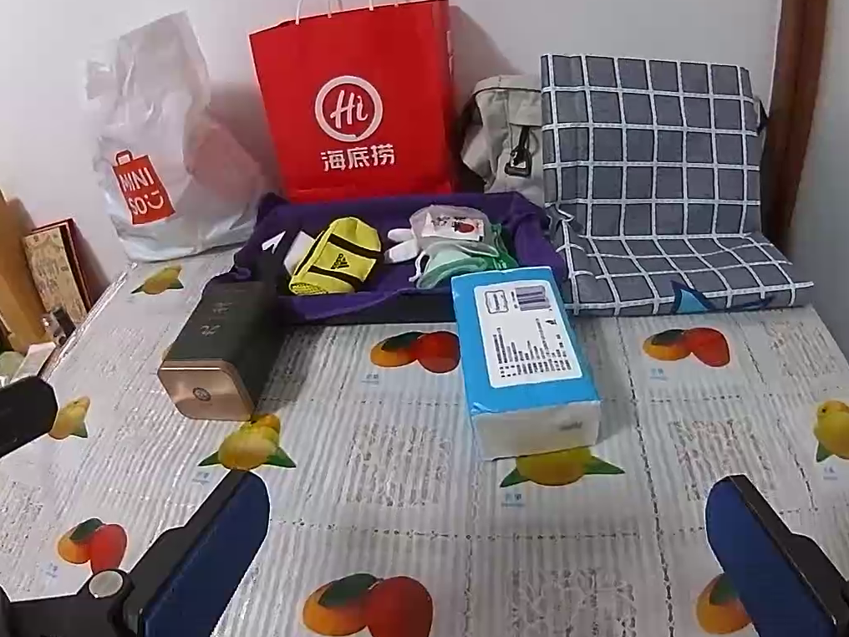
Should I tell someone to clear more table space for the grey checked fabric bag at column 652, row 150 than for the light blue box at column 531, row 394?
yes
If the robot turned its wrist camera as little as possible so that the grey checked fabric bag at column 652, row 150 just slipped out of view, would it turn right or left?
left
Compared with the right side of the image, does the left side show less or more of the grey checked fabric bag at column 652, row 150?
less
